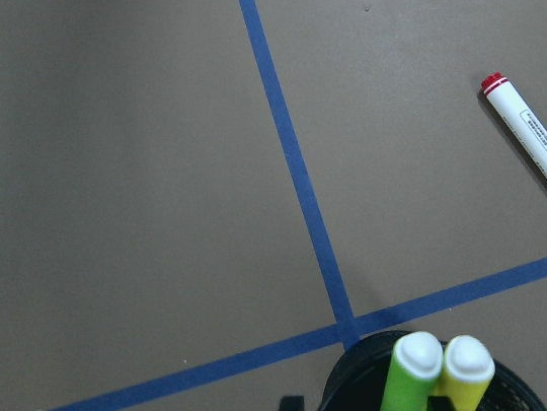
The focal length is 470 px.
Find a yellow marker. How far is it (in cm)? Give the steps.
Position in the image: (466, 378)
Edges: (444, 363), (488, 385)
Apparent size = sqrt((488 - 444)^2 + (385 - 363)^2) = 49 px
True size: about 1.6 cm
Depth = focal length * true size / apparent size = 470 * 1.6 / 49 = 15.3 cm
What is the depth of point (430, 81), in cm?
29.1
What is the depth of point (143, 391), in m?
0.251
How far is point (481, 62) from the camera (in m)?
0.293
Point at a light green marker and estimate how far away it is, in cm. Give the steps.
Position in the image: (410, 378)
Edges: (389, 368), (438, 378)
Apparent size = sqrt((438 - 389)^2 + (378 - 368)^2) = 50 px
True size: about 1.6 cm
Depth = focal length * true size / apparent size = 470 * 1.6 / 50 = 15.0 cm
